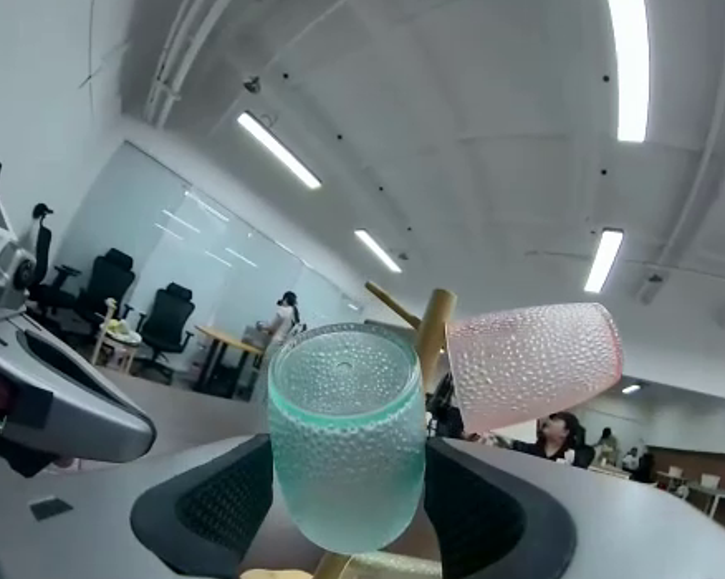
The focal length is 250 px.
<question>Tell me how far it is between the spot at (328, 118) and the spot at (179, 331). Use feet. Round it.</question>
<answer>Approximately 11 feet</answer>
<question>Work out whether the spot at (432, 253) or the spot at (166, 157) is the more distant one.</question>
<answer>The spot at (432, 253)</answer>
<question>Estimate the distance between the camera and the spot at (151, 356). Use feet. Round it.</question>
<answer>Approximately 8 feet</answer>
<question>What distance is the spot at (328, 118) from the camera at (feet)? Round it.</question>
<answer>Approximately 10 feet</answer>
<question>Say the depth of the spot at (121, 252). Use feet. Round it.</question>
<answer>Approximately 7 feet</answer>
<question>Tell me which of the spot at (179, 331) and the spot at (351, 268) sits nearer to the lens.</question>
<answer>The spot at (179, 331)</answer>
<question>Please give distance of the spot at (432, 253) from the spot at (121, 252). Use feet. Round it.</question>
<answer>Approximately 16 feet</answer>
